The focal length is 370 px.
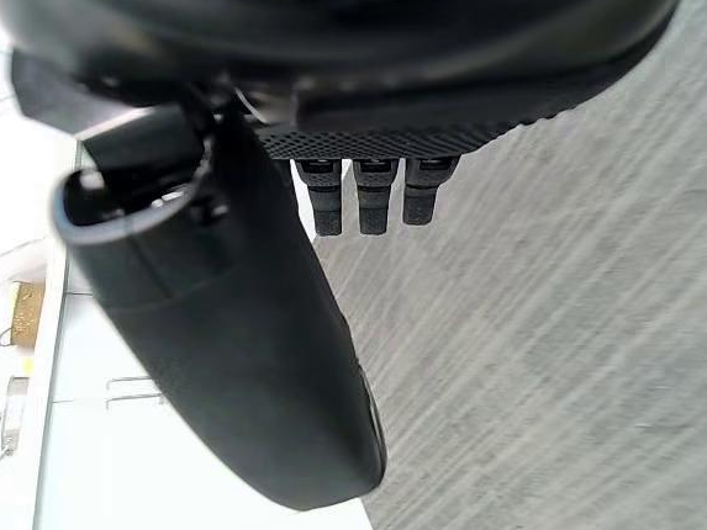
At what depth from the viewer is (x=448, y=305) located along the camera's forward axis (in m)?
0.831

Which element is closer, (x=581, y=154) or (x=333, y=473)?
(x=333, y=473)

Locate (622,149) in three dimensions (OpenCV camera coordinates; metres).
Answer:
(0.426, -0.183, 0.591)

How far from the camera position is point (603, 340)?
58.6 centimetres

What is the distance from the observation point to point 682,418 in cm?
49.8

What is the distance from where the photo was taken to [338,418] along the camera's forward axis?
0.064 meters

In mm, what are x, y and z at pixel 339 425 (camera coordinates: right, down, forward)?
(-3, 28, 65)

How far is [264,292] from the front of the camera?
51 millimetres

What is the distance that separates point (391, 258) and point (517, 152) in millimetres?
399

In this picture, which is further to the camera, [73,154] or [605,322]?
[73,154]

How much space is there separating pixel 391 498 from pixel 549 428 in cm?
46.1

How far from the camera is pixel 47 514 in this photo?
2.229ft

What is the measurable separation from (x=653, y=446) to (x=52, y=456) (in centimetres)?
106.4

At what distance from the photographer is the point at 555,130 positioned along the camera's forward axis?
682 millimetres

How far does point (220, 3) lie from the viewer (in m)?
0.039

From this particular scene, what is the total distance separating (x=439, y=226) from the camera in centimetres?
87.2

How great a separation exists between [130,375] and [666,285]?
112.5cm

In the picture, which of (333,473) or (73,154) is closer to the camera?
(333,473)

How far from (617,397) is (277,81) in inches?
27.28

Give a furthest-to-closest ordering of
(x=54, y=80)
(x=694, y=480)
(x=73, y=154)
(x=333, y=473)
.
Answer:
(x=73, y=154) > (x=694, y=480) > (x=333, y=473) > (x=54, y=80)

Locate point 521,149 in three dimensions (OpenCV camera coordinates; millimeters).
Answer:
(327, -226, 731)

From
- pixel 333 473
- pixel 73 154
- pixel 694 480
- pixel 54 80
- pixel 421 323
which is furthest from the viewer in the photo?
pixel 73 154

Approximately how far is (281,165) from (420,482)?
0.924 metres
